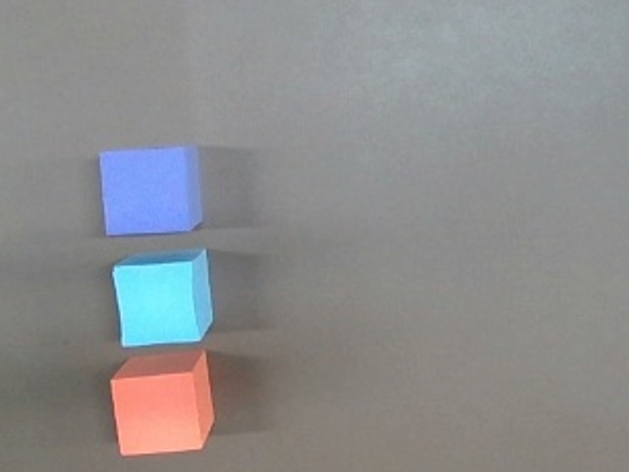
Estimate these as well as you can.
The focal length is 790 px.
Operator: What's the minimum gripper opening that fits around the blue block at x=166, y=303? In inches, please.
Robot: approx. 2.6 inches
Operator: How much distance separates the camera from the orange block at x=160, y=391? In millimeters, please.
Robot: approx. 584 millimeters
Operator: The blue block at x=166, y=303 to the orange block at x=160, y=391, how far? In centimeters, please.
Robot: approx. 6.6 centimeters
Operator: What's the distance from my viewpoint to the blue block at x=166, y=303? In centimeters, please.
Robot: approx. 57.7 centimeters
